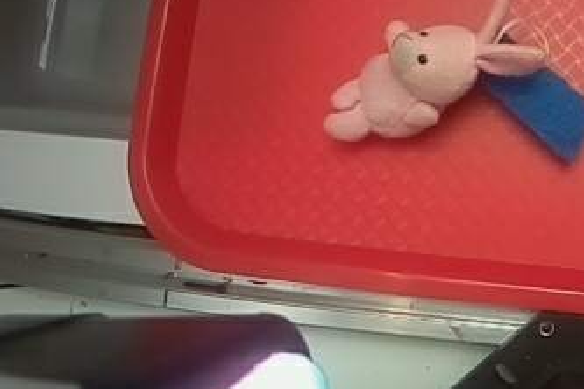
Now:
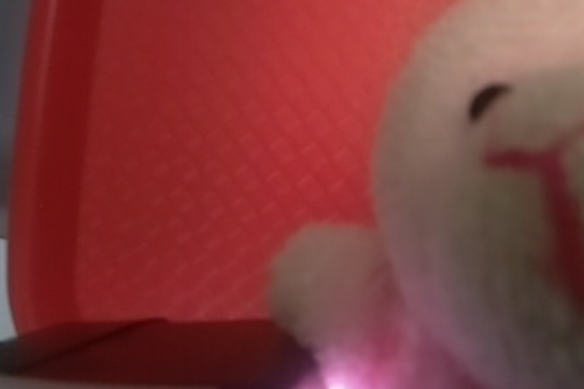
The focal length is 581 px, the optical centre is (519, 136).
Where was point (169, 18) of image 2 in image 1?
out of view
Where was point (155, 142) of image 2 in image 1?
[241, 53]
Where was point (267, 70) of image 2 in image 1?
[318, 0]
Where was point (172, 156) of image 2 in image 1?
[253, 61]
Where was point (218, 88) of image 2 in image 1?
[285, 14]
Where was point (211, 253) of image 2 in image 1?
[278, 127]
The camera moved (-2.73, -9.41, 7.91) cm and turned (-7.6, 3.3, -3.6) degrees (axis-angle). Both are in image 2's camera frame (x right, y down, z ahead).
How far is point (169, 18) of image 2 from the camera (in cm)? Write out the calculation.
Same point in image 1: out of view, so can't triangulate
Depth ≈ 20.1 cm
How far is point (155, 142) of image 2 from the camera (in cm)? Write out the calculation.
Same point in image 1: (241, 53)
Lens distortion: too large to triangulate
Depth ≈ 20.3 cm
